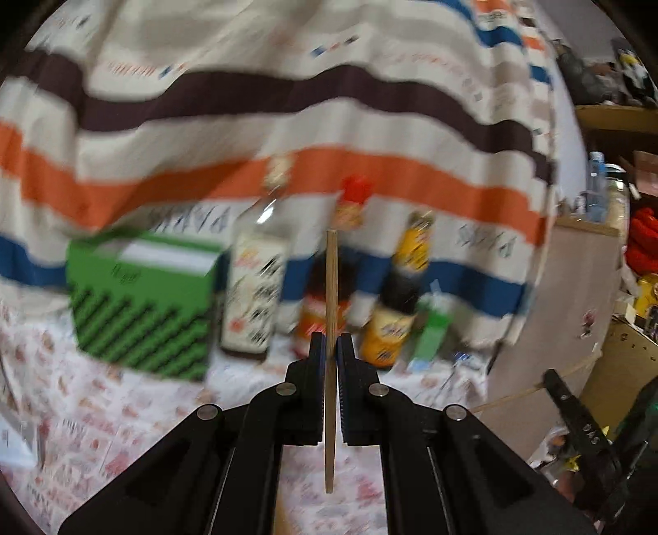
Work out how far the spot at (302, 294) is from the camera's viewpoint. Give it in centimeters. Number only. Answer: 33.8
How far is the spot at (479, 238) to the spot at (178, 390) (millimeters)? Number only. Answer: 508
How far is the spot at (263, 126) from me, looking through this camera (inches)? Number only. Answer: 11.6
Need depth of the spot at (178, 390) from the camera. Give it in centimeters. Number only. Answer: 25.3
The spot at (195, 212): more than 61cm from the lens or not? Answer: no
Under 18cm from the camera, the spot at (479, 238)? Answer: no
